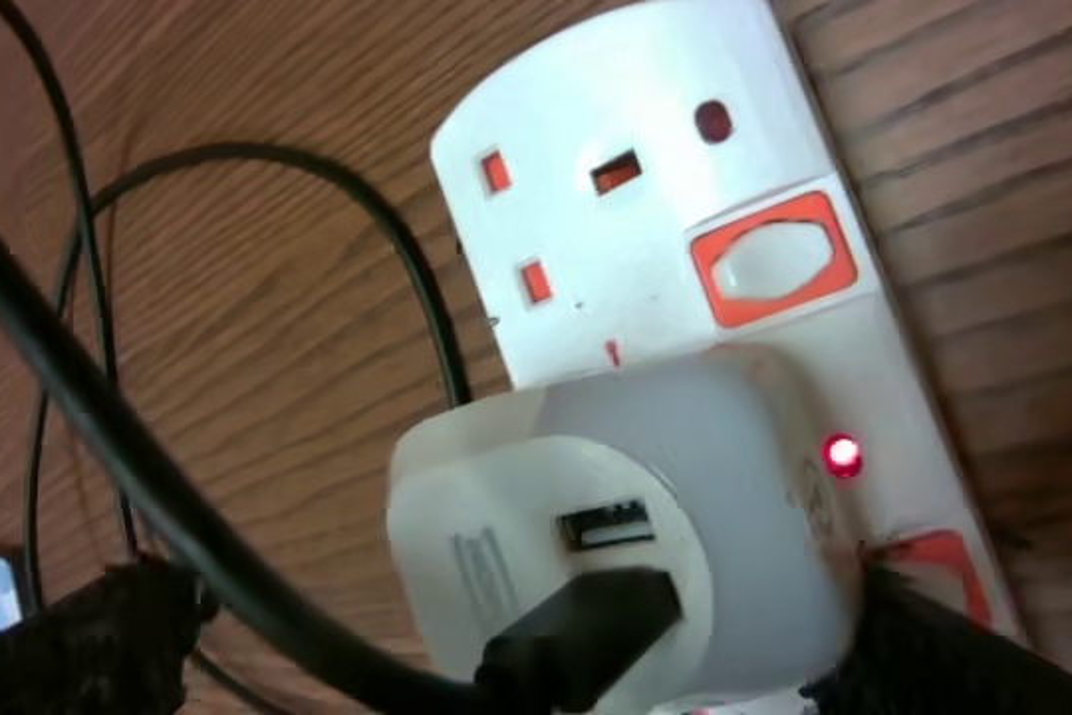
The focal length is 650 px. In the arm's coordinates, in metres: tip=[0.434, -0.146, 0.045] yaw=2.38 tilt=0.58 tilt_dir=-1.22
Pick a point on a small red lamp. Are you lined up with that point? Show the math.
Small red lamp: pixel (844, 455)
Spot straight below the gripper: (510, 591)
Offset right in the picture ≈ 0.041 m
Offset up in the picture ≈ 0.020 m
Picture right, in the arm's axes = (cos(yaw), sin(yaw)) = (cos(2.38), sin(2.38)) = (-0.724, 0.690)
Picture up, in the arm's axes = (-sin(yaw), cos(yaw)) = (-0.690, -0.724)
Move = offset right × picture right + offset up × picture up = 0.041 × (-0.724, 0.690) + 0.020 × (-0.690, -0.724) = (-0.043, 0.014) m
Target = tip + move = (0.434, -0.146) + (-0.043, 0.014) = (0.391, -0.132) m
Length of the move = √((-0.043)² + 0.014²) = 0.045 m
Lined up (within 0.02 m)? 0.045 ≥ 0.02, so no
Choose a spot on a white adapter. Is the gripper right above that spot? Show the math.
White adapter: pixel (618, 495)
Spot straight below the gripper: (510, 591)
Offset right in the picture ≈ 0.018 m
Offset up in the picture ≈ 0.020 m
Picture right, in the arm's axes = (cos(yaw), sin(yaw)) = (cos(2.38), sin(2.38)) = (-0.724, 0.690)
Picture up, in the arm's axes = (-sin(yaw), cos(yaw)) = (-0.690, -0.724)
Move = offset right × picture right + offset up × picture up = 0.018 × (-0.724, 0.690) + 0.020 × (-0.690, -0.724) = (-0.027, -0.002) m
Target = tip + move = (0.434, -0.146) + (-0.027, -0.002) = (0.407, -0.148) m
Length of the move = √((-0.027)² + (-0.002)²) = 0.027 m
Lined up (within 0.02 m)? 0.027 ≥ 0.02, so no
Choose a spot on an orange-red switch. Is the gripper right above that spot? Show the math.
Orange-red switch: pixel (771, 253)
Spot straight below the gripper: (510, 591)
Offset right in the picture ≈ 0.028 m
Offset up in the picture ≈ 0.049 m
Picture right, in the arm's axes = (cos(yaw), sin(yaw)) = (cos(2.38), sin(2.38)) = (-0.724, 0.690)
Picture up, in the arm's axes = (-sin(yaw), cos(yaw)) = (-0.690, -0.724)
Move = offset right × picture right + offset up × picture up = 0.028 × (-0.724, 0.690) + 0.049 × (-0.690, -0.724) = (-0.054, -0.016) m
Target = tip + move = (0.434, -0.146) + (-0.054, -0.016) = (0.380, -0.162) m
Length of the move = √((-0.054)² + (-0.016)²) = 0.056 m
Lined up (within 0.02 m)? 0.056 ≥ 0.02, so no
